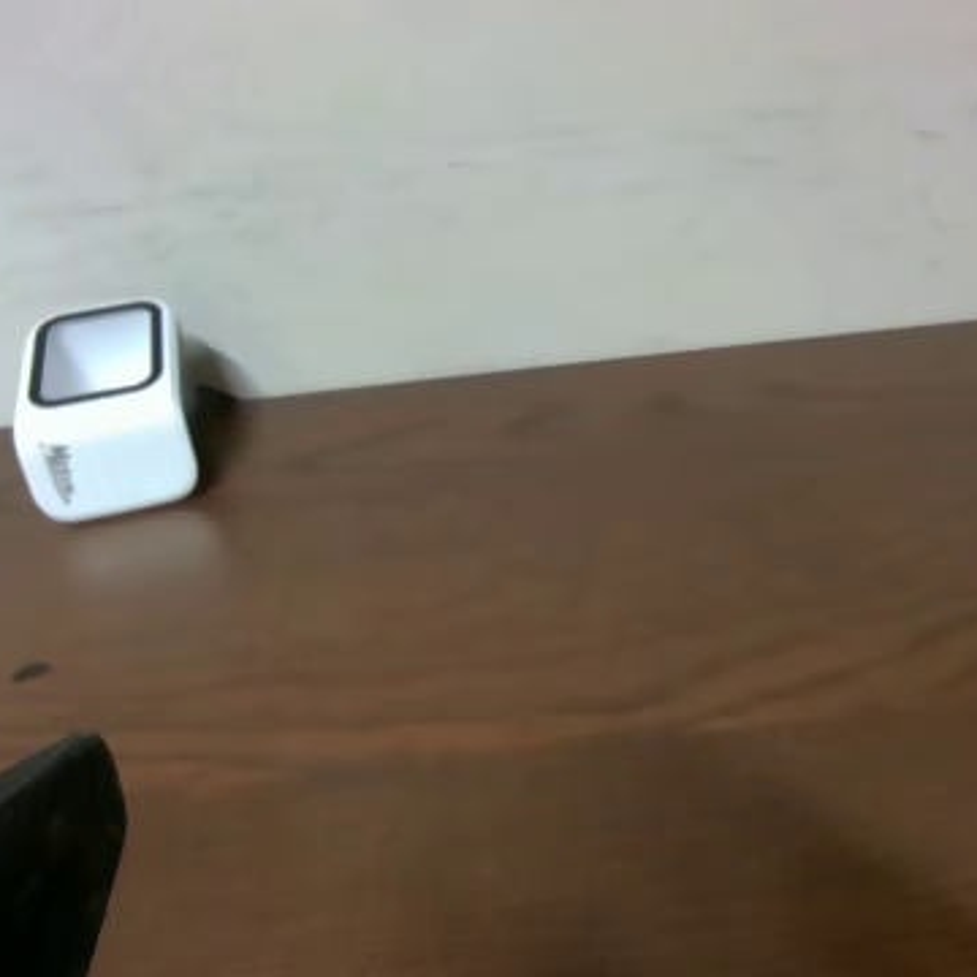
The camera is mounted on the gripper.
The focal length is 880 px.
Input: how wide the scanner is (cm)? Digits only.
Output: 8.8
